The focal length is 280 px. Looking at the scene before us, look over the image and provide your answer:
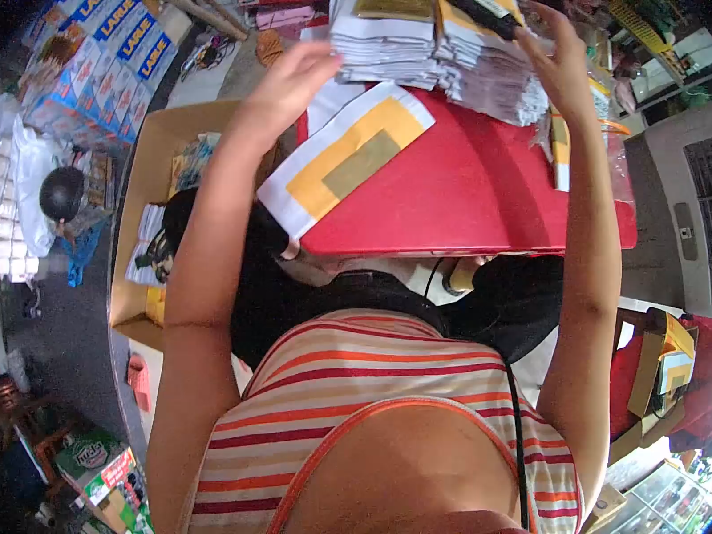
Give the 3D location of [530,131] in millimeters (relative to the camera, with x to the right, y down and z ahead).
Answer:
(267, -214, 325)

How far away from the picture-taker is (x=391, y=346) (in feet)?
0.704

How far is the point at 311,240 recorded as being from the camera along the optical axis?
1.105 ft

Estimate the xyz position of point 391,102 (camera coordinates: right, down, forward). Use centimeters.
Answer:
(4.3, -21.3, 30.8)

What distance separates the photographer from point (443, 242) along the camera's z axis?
0.338m

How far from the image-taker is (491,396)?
7.45 inches

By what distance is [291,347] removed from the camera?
0.680 ft

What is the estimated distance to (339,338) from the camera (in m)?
0.212

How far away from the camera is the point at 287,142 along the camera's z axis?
17.65 inches

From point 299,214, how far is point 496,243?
25.9cm

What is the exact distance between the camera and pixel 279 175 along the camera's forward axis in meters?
0.323

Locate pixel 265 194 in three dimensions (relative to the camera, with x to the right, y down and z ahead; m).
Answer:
(-0.114, -0.092, 0.325)

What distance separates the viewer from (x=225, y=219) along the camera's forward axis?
213mm
